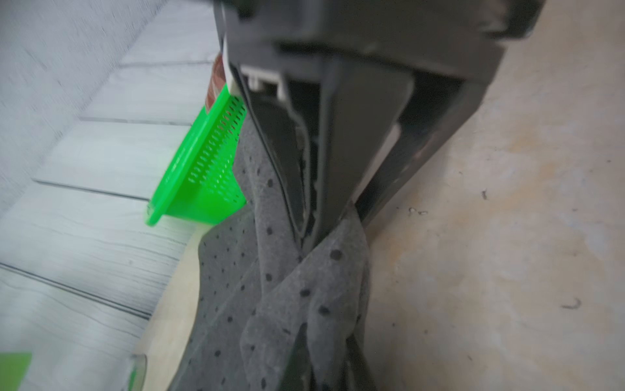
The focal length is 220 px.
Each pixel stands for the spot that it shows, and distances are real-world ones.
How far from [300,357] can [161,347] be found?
31.5cm

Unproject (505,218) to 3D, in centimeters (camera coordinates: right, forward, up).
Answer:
(8.2, 9.5, -0.6)

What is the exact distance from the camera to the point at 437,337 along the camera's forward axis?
0.305 feet

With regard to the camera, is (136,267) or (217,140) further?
(136,267)

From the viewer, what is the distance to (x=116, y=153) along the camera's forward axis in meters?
0.426

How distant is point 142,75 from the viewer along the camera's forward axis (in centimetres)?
46.4

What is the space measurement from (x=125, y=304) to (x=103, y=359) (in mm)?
85

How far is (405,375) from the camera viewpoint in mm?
95

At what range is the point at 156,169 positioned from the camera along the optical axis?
18.00 inches

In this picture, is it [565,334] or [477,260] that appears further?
[477,260]

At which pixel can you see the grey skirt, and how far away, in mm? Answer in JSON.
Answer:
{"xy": [304, 287], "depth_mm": 89}

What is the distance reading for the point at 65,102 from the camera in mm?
395

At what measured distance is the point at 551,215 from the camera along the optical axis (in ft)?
0.280

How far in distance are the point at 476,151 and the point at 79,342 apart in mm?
603

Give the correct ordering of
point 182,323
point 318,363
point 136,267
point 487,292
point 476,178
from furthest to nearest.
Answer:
point 136,267 > point 182,323 > point 476,178 > point 487,292 > point 318,363

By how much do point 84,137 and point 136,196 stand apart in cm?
12.6

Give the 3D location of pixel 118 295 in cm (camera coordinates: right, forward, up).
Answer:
(-36.9, 40.4, -16.0)

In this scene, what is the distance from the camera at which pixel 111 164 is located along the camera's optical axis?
1.378 feet
